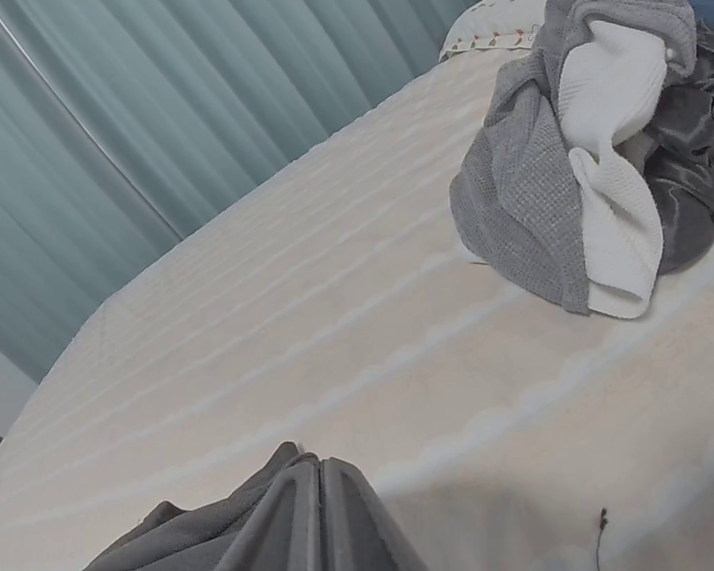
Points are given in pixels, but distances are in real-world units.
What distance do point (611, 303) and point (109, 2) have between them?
172.6cm

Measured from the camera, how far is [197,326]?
0.49m

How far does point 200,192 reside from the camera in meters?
1.44

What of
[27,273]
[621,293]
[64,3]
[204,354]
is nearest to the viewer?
[621,293]

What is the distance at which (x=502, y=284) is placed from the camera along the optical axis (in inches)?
9.78

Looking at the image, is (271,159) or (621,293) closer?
(621,293)

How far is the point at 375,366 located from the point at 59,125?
69.12 inches

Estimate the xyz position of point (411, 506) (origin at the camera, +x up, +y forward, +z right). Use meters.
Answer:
(-0.111, 0.168, 0.030)

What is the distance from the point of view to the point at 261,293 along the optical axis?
45.1cm

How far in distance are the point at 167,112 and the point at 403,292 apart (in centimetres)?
141.6

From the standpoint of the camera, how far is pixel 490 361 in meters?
0.21

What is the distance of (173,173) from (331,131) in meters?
0.69

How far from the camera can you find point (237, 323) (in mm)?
425

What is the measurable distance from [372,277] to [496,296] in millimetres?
128

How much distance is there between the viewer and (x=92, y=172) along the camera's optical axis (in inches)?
51.64

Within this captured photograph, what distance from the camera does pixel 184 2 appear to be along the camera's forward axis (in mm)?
1047

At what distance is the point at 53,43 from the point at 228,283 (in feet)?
4.86

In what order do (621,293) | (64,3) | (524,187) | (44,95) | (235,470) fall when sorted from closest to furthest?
(621,293)
(524,187)
(235,470)
(64,3)
(44,95)

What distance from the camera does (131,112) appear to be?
1.22m

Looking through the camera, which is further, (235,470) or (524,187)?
(235,470)

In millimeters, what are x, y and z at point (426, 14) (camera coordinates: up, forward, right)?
(1052, 1221, 301)

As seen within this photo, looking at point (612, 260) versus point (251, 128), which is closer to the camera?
point (612, 260)

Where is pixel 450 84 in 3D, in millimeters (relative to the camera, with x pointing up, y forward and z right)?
(415, 698, 203)
